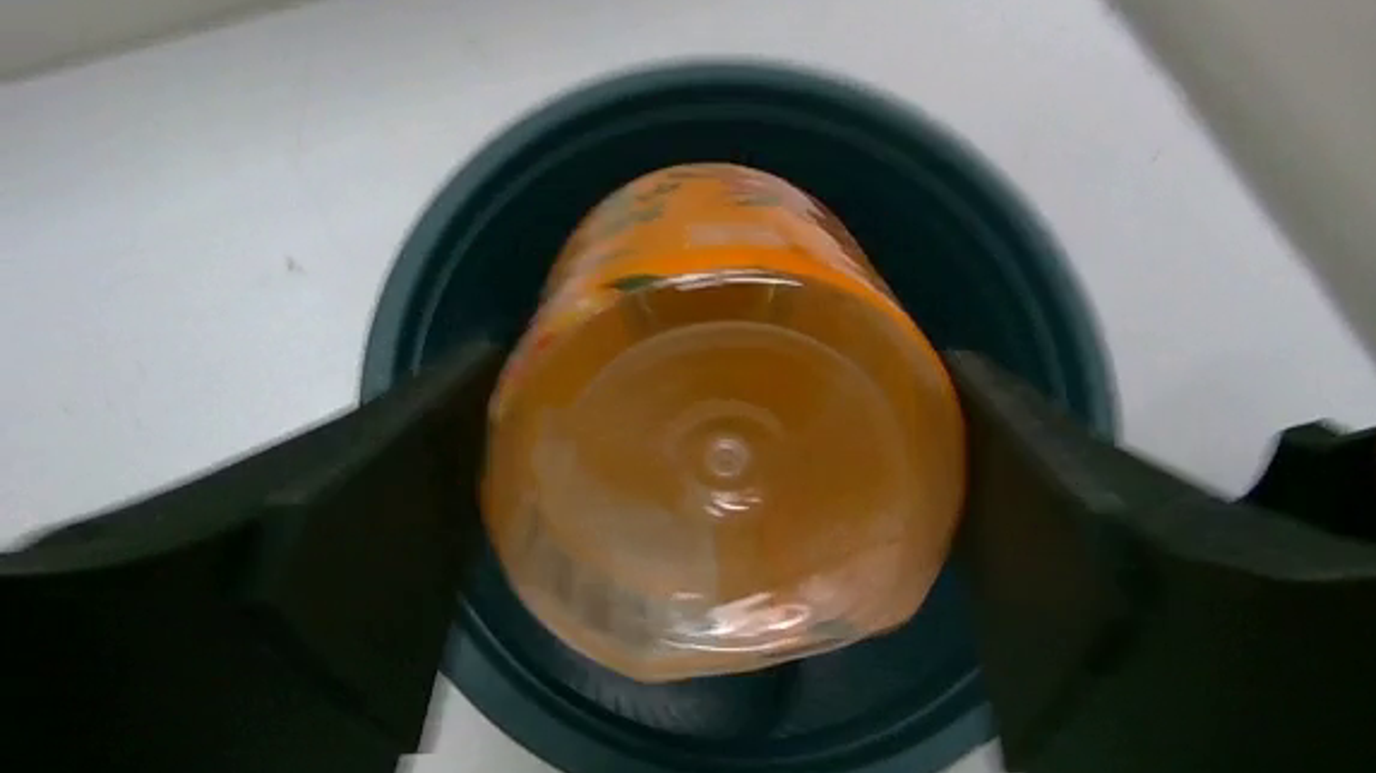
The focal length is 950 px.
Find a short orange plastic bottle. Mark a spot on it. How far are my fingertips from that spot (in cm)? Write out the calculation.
Where the fingertips would meet: at (716, 369), depth ≈ 14.9 cm
Short orange plastic bottle: at (724, 411), depth ≈ 12.2 cm
Forward = object depth - fingertip depth = 12.2 - 14.9 = -2.7 cm
Right of the fingertips ≈ 0.2 cm
Down from the fingertips ≈ 0.2 cm
Distance = √(forward² + right² + down²) = √((-2.7)² + 0.2² + 0.2²) = 2.7 cm
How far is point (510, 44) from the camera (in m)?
0.58
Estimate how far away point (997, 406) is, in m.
0.12
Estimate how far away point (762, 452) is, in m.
0.12
